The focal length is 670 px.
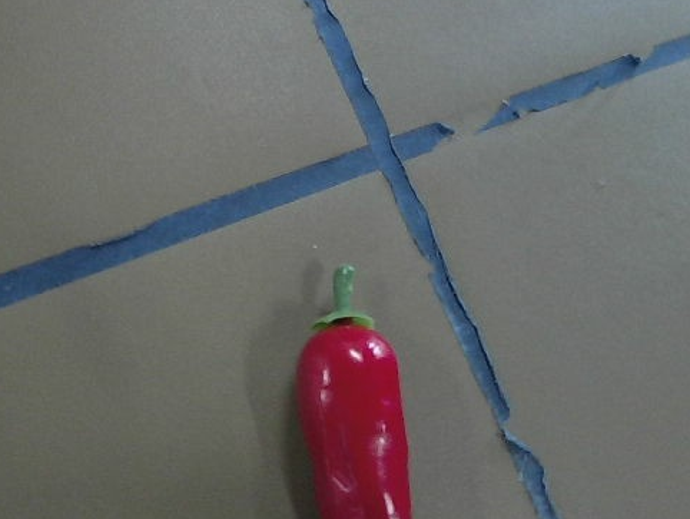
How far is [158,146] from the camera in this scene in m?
0.225

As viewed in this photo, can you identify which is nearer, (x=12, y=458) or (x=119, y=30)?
(x=12, y=458)

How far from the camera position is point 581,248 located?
26.2cm

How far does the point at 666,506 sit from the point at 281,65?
215 mm

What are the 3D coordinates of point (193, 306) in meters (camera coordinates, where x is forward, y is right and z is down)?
(0.217, -0.049, 0.015)

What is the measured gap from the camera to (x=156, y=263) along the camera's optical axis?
217 millimetres

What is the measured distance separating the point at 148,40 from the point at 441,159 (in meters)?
0.115

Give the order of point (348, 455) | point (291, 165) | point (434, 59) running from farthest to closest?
point (434, 59), point (291, 165), point (348, 455)

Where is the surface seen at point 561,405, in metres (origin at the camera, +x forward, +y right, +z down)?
(0.245, 0.079, 0.053)

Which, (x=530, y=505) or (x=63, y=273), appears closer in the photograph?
(x=63, y=273)

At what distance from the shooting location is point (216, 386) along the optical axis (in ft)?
0.702

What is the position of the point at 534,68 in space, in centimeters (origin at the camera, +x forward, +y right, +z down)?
(27.3, 7.7, -7.8)

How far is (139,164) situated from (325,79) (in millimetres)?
75

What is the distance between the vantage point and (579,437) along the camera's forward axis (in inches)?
9.63

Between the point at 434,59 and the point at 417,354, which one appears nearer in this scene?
the point at 417,354

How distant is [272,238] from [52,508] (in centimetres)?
10.7

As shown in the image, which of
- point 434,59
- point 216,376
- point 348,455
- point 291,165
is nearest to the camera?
point 348,455

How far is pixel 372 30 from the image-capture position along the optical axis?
10.10 inches

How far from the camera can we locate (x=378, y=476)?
196mm

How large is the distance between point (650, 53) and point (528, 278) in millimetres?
122

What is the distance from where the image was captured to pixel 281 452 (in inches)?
8.47

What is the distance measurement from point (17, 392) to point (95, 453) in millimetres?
30

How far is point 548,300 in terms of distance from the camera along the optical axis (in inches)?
9.96
